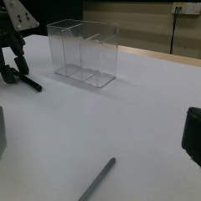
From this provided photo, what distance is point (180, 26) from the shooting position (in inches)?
53.93

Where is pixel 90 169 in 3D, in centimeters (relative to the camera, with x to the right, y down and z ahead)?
(-1.1, 7.4, 19.4)

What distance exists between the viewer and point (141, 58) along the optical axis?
0.448 metres

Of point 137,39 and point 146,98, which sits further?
point 137,39

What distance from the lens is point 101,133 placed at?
23.9 cm

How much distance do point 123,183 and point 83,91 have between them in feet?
0.593

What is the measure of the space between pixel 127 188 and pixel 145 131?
0.084 metres

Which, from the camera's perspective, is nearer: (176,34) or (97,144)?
(97,144)

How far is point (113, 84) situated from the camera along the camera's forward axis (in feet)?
1.131

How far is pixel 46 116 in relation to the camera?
0.267 meters

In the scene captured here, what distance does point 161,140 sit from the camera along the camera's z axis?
23.2 centimetres

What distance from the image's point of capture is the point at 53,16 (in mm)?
1139

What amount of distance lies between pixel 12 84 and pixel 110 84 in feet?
0.638

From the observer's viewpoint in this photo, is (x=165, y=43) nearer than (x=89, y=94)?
No

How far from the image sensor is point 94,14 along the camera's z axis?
1655 millimetres

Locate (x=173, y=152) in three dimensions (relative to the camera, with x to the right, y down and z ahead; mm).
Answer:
(81, 59, 216)

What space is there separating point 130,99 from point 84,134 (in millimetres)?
108
